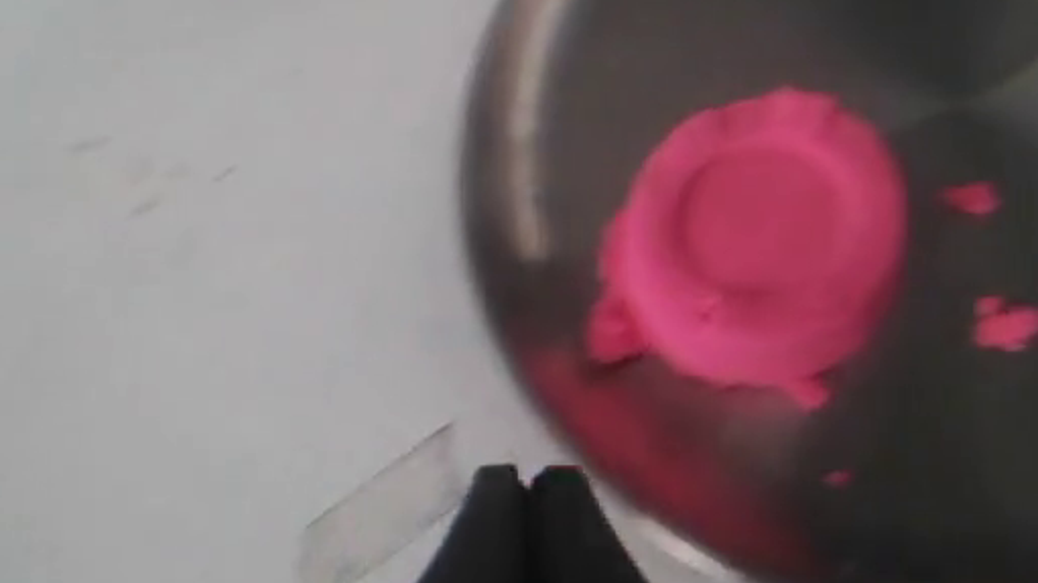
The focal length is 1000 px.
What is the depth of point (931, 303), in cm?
23.5
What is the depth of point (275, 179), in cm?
32.0
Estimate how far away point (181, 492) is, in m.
0.279
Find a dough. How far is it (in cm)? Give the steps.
Pixel: (758, 236)
Endpoints: (721, 386), (787, 91)
Apparent size = sqrt((787 - 721)^2 + (386 - 91)^2) = 302 px
Physical size: about 7.2 cm
Depth = focal length * physical size / apparent size = 1000 * 7.2 / 302 = 23.8 cm
